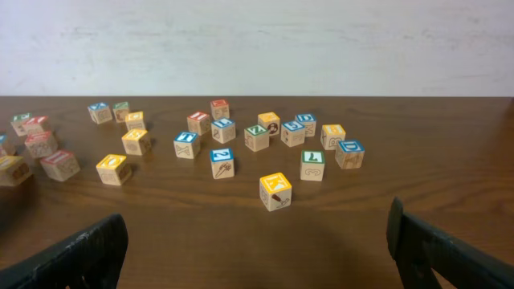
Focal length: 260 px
1. I need the width of the yellow-faced cube at [332, 131].
about 3.7 cm
2. Range to the wooden cube at [275, 188]?
about 30.4 cm
3. Grasp planning: width of the wooden cube at [275, 188]?
about 3.9 cm
4. What is the Euclidean distance between the yellow-faced cube at [332, 131] and the wooden cube at [275, 188]?
about 16.6 cm
